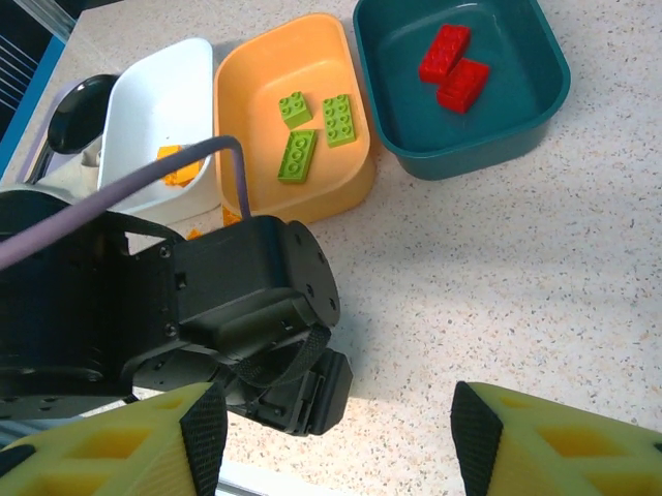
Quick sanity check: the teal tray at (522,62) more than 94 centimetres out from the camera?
no

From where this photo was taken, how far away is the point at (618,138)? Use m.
Maybe 0.358 metres.

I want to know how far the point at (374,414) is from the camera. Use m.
The camera is 0.348 metres from the point at (374,414).

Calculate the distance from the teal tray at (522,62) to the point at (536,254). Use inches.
8.0 inches or so.

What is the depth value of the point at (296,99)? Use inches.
I'd say 18.9 inches.

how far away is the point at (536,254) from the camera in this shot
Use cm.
That's 34.8 centimetres.

